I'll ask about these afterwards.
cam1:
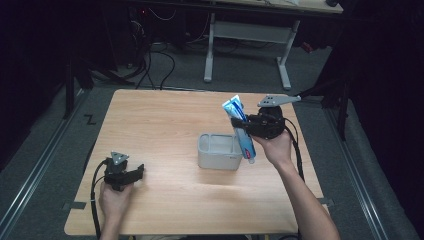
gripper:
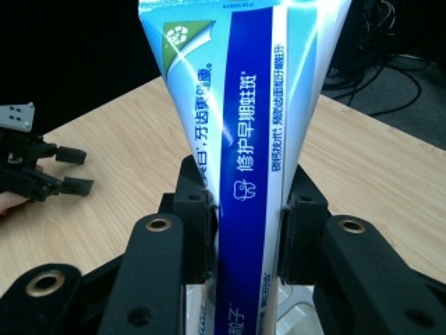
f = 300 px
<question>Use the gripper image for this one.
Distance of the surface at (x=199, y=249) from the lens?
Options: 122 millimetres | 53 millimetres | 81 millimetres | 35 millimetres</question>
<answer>81 millimetres</answer>
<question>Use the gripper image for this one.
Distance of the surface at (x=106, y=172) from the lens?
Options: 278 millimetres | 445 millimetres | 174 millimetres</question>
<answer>445 millimetres</answer>
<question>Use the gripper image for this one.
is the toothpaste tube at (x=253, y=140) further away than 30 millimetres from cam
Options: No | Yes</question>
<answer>Yes</answer>
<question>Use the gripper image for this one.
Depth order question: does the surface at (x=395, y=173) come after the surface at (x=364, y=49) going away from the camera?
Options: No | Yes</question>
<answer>No</answer>
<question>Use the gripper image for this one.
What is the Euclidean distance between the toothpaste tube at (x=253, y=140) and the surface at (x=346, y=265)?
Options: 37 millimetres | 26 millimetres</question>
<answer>37 millimetres</answer>
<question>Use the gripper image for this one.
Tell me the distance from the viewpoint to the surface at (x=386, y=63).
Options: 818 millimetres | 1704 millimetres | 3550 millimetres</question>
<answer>1704 millimetres</answer>
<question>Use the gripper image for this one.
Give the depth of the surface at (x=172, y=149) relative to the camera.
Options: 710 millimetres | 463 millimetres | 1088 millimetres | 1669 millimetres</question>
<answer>463 millimetres</answer>
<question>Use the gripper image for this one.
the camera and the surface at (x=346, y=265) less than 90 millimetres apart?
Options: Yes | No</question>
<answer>Yes</answer>
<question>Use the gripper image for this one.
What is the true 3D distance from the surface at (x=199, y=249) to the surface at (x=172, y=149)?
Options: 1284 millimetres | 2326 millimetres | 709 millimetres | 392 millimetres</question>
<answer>392 millimetres</answer>
